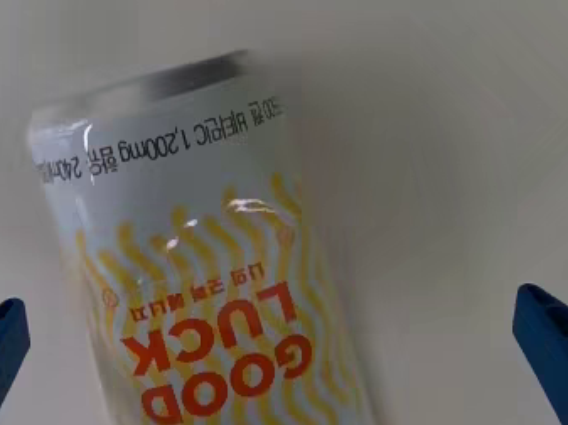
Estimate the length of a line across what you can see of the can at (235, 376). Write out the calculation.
Actual span ≈ 5.2 cm
Opposite edges: (109, 416), (352, 341)
Span in pixels = √((352 - 109)² + (416 - 341)²) = 254 px
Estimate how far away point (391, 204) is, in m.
0.171
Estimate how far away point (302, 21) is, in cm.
16.6
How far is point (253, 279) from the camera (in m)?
0.123
